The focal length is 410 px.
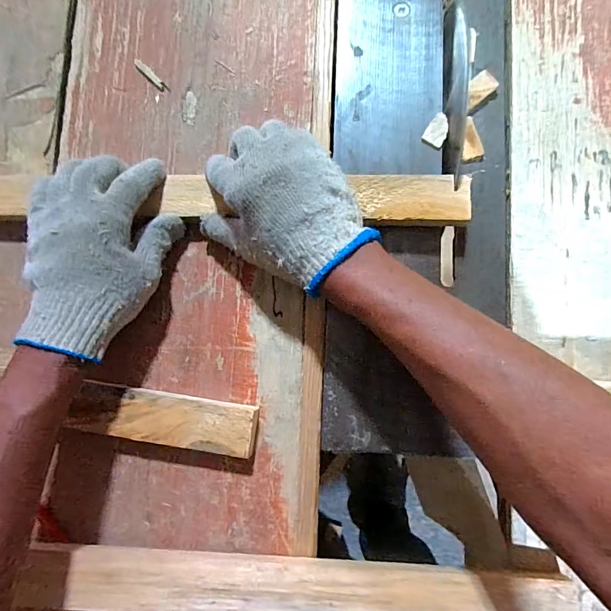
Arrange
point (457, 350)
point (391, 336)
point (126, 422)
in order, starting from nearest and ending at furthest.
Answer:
point (457, 350) < point (391, 336) < point (126, 422)

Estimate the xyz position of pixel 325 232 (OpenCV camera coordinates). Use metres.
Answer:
(0.014, -0.052, 0.291)

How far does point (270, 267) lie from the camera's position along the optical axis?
1.000 feet

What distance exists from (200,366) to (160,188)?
0.518ft

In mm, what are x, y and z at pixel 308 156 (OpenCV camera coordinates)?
(2, -111, 302)

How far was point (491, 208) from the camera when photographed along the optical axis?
1.145 ft

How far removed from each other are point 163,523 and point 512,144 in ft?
1.437

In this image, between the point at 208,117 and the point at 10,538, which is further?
the point at 208,117

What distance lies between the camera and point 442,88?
1.190 ft

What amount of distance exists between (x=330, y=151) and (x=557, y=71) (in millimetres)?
209

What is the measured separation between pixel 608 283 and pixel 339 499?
932 millimetres

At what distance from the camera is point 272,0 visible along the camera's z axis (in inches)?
15.10

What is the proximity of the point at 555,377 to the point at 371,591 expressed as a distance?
0.211 meters

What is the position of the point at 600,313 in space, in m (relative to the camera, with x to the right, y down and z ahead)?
(0.238, 0.006, 0.327)

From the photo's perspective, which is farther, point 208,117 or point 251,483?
point 208,117

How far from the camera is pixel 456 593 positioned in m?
0.293

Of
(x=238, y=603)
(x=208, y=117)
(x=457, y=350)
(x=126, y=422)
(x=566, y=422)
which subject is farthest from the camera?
(x=208, y=117)

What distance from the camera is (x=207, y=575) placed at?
0.992 feet

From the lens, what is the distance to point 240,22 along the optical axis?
1.263ft

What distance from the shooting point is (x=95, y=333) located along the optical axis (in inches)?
11.79

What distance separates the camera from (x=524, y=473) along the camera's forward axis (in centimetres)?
20.6

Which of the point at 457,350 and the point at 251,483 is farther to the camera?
the point at 251,483

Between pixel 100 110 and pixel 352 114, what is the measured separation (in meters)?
0.242
